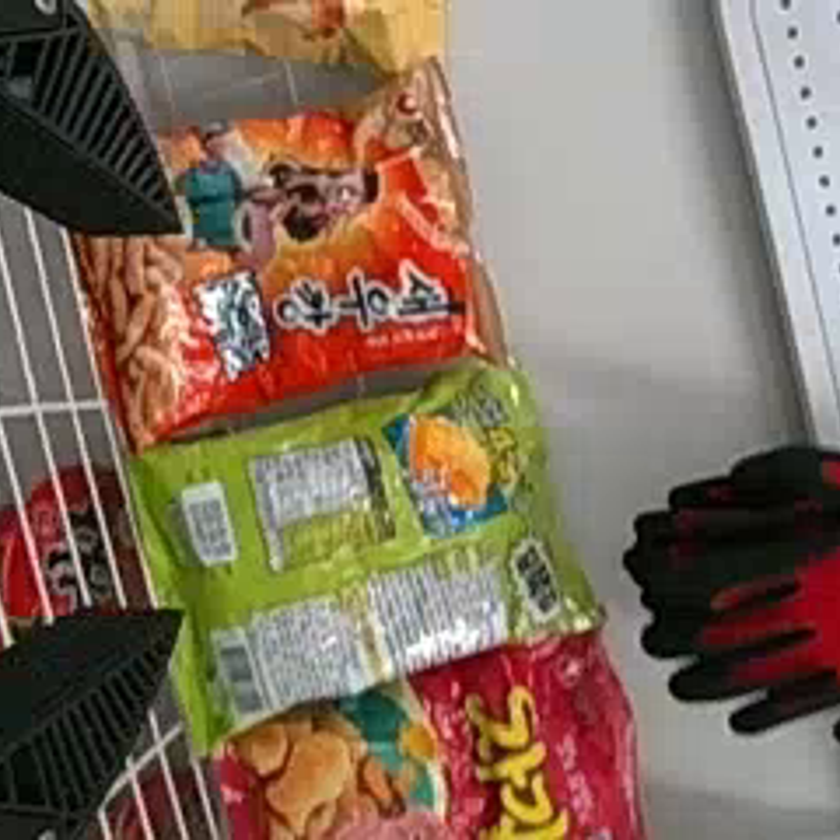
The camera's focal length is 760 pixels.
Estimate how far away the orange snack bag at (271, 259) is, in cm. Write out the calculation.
True size ≈ 19.7 cm
Edge pixels: (93, 305), (470, 208)
Apparent size = √((470 - 93)² + (305 - 208)²) = 389 px
Distance from the camera = focal length · true size / apparent size = 760 · 19.7 / 389 = 38.5 cm
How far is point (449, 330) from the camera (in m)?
0.401
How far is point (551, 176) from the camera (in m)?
0.445
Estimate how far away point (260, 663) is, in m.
0.368
